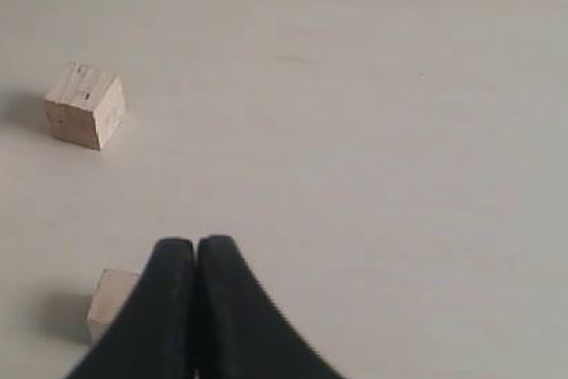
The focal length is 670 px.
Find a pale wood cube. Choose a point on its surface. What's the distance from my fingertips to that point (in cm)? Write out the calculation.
Where the fingertips would meet: at (196, 289), depth: about 12.0 cm
Pale wood cube: at (87, 99), depth: about 55.6 cm
Ahead = object depth - fingertip depth = 55.6 - 12.0 = 43.6 cm
Right of the fingertips: about -8.4 cm
Down from the fingertips: about -3.4 cm
Total distance = sqrt(ahead^2 + right^2 + down^2) = sqrt(43.6^2 + (-8.4)^2 + (-3.4)^2) = 44.5 cm
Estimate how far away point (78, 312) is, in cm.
47.4
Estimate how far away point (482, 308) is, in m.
0.458
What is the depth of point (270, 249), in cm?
50.1
